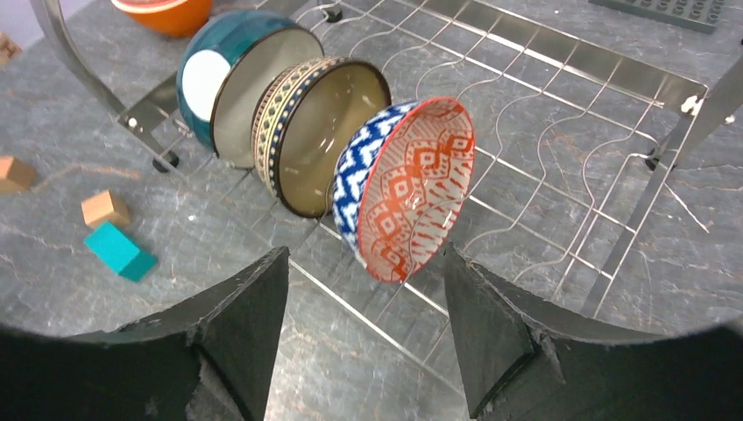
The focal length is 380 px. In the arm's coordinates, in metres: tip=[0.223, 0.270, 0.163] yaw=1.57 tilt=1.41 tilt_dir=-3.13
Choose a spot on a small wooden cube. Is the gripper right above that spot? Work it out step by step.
Small wooden cube: at (19, 180)
Where the gripper would land: (386, 336)
Offset right in the picture ≈ -0.352 m
Offset up in the picture ≈ 0.149 m
Picture right, in the arm's axes = (cos(yaw), sin(yaw)) = (cos(1.57), sin(1.57)) = (0.001, 1.000)
Picture up, in the arm's axes = (-sin(yaw), cos(yaw)) = (-1.000, 0.001)
Move = offset right · picture right + offset up · picture up = -0.352 · (0.001, 1.000) + 0.149 · (-1.000, 0.001) = (-0.149, -0.352) m
Goal = tip + move = (0.223, 0.270) + (-0.149, -0.352) = (0.074, -0.082) m
Distance to move = √((-0.149)² + (-0.352)²) = 0.382 m
Lined up (within 0.02 m)? 0.382 ≥ 0.02, so no
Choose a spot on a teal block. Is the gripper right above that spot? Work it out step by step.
Teal block: at (119, 253)
Where the gripper would land: (386, 336)
Offset right in the picture ≈ -0.212 m
Offset up in the picture ≈ 0.062 m
Picture right, in the arm's axes = (cos(yaw), sin(yaw)) = (cos(1.57), sin(1.57)) = (0.001, 1.000)
Picture up, in the arm's axes = (-sin(yaw), cos(yaw)) = (-1.000, 0.001)
Move = offset right · picture right + offset up · picture up = -0.212 · (0.001, 1.000) + 0.062 · (-1.000, 0.001) = (-0.062, -0.212) m
Goal = tip + move = (0.223, 0.270) + (-0.062, -0.212) = (0.161, 0.058) m
Distance to move = √((-0.062)² + (-0.212)²) = 0.221 m
Lined up (within 0.02 m)? 0.221 ≥ 0.02, so no
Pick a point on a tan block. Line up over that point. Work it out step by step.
Tan block: at (104, 208)
Where the gripper would land: (386, 336)
Offset right in the picture ≈ -0.239 m
Offset up in the picture ≈ 0.105 m
Picture right, in the arm's axes = (cos(yaw), sin(yaw)) = (cos(1.57), sin(1.57)) = (0.001, 1.000)
Picture up, in the arm's axes = (-sin(yaw), cos(yaw)) = (-1.000, 0.001)
Move = offset right · picture right + offset up · picture up = -0.239 · (0.001, 1.000) + 0.105 · (-1.000, 0.001) = (-0.105, -0.239) m
Goal = tip + move = (0.223, 0.270) + (-0.105, -0.239) = (0.118, 0.031) m
Distance to move = √((-0.105)² + (-0.239)²) = 0.261 m
Lined up to begin with (within 0.02 m)? 0.261 ≥ 0.02, so no
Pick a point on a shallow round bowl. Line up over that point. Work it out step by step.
Shallow round bowl: at (251, 43)
Where the gripper would land: (386, 336)
Offset right in the picture ≈ -0.070 m
Offset up in the picture ≈ 0.142 m
Picture right, in the arm's axes = (cos(yaw), sin(yaw)) = (cos(1.57), sin(1.57)) = (0.001, 1.000)
Picture up, in the arm's axes = (-sin(yaw), cos(yaw)) = (-1.000, 0.001)
Move = offset right · picture right + offset up · picture up = -0.070 · (0.001, 1.000) + 0.142 · (-1.000, 0.001) = (-0.142, -0.070) m
Goal = tip + move = (0.223, 0.270) + (-0.142, -0.070) = (0.081, 0.200) m
Distance to move = √((-0.142)² + (-0.070)²) = 0.158 m
Lined up to begin with (within 0.02 m)? 0.158 ≥ 0.02, so no
